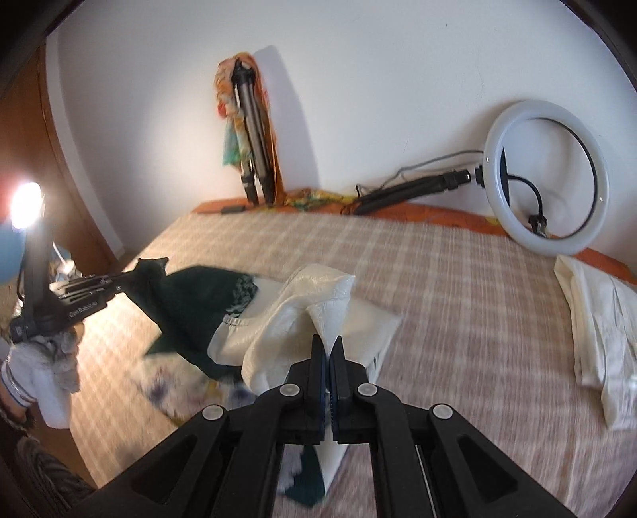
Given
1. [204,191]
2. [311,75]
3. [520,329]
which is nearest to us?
[520,329]

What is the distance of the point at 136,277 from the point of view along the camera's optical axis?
161mm

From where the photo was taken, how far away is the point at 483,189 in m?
0.342

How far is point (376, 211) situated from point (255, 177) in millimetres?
256

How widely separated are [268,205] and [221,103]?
0.763 ft

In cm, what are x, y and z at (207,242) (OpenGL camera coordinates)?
(-22.3, 5.7, -45.2)

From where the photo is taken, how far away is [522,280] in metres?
0.254

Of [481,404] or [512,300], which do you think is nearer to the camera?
[481,404]

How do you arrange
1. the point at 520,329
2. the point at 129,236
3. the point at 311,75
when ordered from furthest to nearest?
the point at 129,236, the point at 311,75, the point at 520,329

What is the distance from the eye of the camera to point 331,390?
82mm

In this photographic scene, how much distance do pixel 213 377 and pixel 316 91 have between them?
17.93 inches

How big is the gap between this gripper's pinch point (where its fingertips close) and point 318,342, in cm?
2.0

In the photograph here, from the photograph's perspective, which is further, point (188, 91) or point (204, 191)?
point (204, 191)

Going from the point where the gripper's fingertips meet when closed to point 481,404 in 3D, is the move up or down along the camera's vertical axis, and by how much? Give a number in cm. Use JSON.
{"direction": "down", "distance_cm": 7.7}

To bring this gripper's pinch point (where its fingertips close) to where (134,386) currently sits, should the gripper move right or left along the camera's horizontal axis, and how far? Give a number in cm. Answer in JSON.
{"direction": "left", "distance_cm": 23.4}

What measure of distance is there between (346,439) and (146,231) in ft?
3.996

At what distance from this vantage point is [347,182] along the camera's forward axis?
1.495ft

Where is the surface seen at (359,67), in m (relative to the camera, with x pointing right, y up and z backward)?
(0.065, 0.334, -0.297)

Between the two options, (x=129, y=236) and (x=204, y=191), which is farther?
(x=129, y=236)

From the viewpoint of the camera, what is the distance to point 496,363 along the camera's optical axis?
0.181m

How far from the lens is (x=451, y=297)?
259 mm

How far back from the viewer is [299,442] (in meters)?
0.066

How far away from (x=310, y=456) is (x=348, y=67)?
1.663 feet

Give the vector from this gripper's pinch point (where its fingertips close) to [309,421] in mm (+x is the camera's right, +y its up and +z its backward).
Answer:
(-5, -11, 61)

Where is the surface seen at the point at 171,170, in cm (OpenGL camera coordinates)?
(-45.4, 31.0, -61.1)

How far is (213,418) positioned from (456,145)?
443 mm

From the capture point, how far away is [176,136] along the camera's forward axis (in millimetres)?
517
